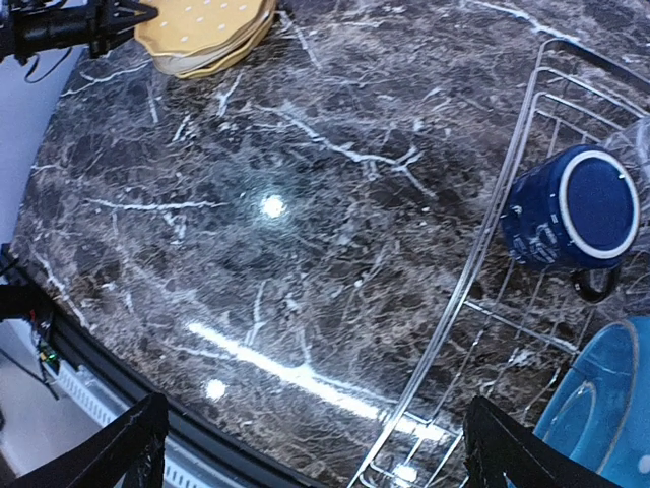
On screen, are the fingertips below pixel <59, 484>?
No.
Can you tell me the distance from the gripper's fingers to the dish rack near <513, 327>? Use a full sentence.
Measured from the fingertips, the dish rack near <513, 327> is 0.254 m away.
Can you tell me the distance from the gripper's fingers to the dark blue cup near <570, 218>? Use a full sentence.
Measured from the fingertips, the dark blue cup near <570, 218> is 0.185 m away.
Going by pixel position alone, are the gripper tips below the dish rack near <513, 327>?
Yes.
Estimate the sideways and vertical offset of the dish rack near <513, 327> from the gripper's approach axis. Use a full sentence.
To line the gripper up with the dish rack near <513, 327> in its own frame, it should move 0.178 m to the right and 0.098 m down.
